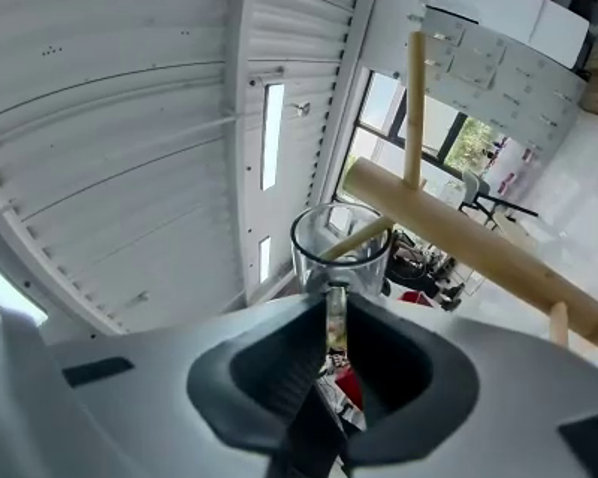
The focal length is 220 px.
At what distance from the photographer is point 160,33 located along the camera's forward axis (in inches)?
41.14

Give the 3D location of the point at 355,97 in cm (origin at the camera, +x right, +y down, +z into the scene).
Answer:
(80.8, -210.8, 287.4)

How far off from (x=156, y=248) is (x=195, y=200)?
66.7 centimetres

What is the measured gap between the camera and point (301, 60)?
6.790 feet

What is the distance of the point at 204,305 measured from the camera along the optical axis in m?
3.747

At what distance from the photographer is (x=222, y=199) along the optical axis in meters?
2.646

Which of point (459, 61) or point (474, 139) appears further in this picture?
point (474, 139)

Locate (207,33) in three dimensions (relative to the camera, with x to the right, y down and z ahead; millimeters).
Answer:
(-785, -1504, 1250)

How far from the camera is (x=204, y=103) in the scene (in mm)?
1693

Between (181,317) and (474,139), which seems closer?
(474,139)

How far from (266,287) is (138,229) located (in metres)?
3.206

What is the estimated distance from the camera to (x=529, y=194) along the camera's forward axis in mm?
1600

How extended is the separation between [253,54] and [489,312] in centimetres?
319.4

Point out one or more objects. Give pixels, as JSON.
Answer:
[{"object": "peg", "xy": [361, 235]}]

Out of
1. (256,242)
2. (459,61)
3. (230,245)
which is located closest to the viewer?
(459,61)

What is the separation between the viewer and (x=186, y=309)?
11.231 ft

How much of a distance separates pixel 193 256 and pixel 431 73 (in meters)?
3.519

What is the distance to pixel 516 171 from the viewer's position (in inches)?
69.10
